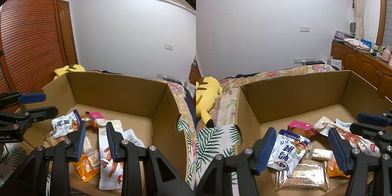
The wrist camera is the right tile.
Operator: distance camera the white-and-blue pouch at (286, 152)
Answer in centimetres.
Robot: Around 18.6 centimetres.
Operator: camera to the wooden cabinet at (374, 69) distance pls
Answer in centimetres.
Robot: Maybe 110.3 centimetres.
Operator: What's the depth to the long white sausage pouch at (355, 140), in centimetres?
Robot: The long white sausage pouch at (355, 140) sits about 19.9 centimetres away.
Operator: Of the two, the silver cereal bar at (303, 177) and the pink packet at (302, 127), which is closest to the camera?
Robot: The nearer one is the silver cereal bar.
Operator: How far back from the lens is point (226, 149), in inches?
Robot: 8.2 inches.
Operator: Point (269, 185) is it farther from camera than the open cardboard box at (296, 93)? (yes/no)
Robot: No
